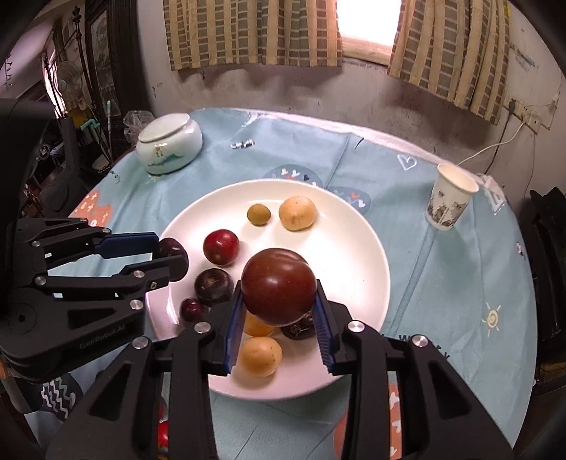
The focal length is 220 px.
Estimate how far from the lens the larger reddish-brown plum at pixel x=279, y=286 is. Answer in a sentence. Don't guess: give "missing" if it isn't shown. From the lens, the larger reddish-brown plum at pixel x=279, y=286 is about 0.096 metres away.
